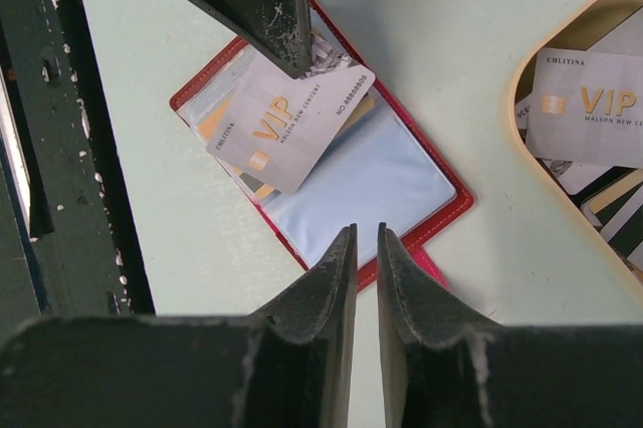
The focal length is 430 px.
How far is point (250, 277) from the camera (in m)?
0.268
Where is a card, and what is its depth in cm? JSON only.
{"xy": [622, 114], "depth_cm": 21.0}
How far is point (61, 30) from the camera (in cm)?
26.3
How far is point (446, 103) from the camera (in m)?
0.245
